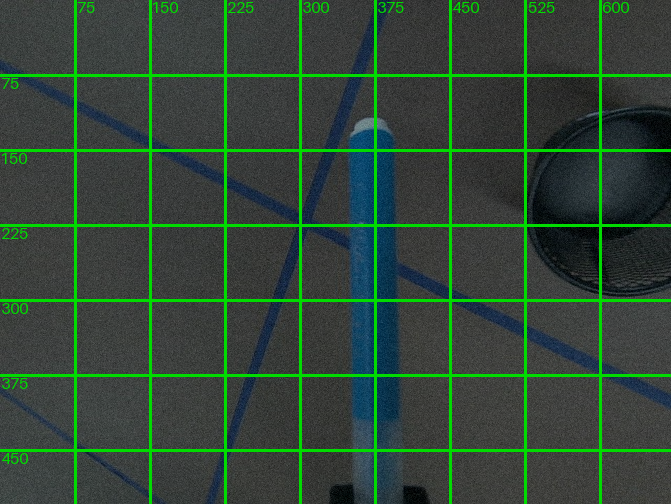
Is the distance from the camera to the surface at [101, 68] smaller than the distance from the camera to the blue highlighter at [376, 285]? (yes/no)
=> No.
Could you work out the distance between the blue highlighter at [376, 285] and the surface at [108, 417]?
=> About 21.3 inches.
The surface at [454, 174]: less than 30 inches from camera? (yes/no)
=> Yes.
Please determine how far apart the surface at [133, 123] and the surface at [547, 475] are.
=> About 18.2 inches, straight-line.
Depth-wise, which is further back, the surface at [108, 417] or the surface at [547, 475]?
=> It would be the surface at [108, 417].
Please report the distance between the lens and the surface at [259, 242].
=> Maybe 16.8 inches.
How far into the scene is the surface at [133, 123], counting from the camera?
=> Looks like 17.3 inches.
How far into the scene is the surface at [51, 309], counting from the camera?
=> About 21.8 inches.
